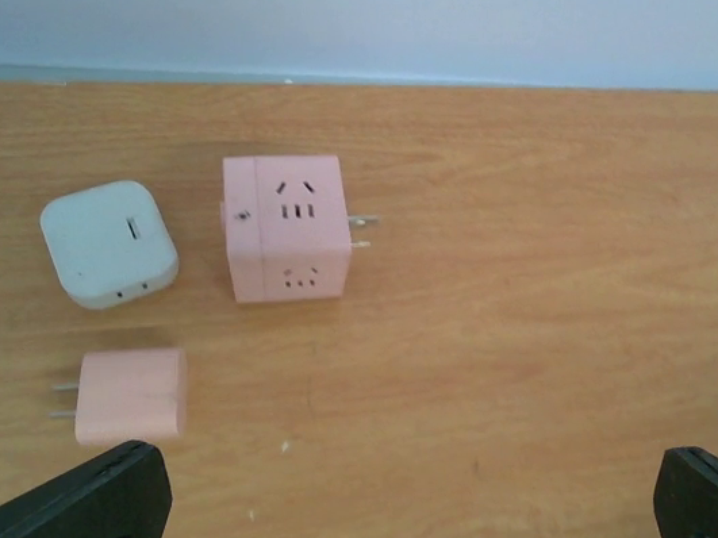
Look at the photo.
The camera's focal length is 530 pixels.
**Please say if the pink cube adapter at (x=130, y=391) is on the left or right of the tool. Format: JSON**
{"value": "left"}

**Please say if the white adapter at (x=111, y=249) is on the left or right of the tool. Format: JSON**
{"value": "left"}

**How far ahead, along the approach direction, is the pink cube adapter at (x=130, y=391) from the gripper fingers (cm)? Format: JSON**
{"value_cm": 12.1}

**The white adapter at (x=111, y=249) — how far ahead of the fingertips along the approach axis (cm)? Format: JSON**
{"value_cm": 18.4}

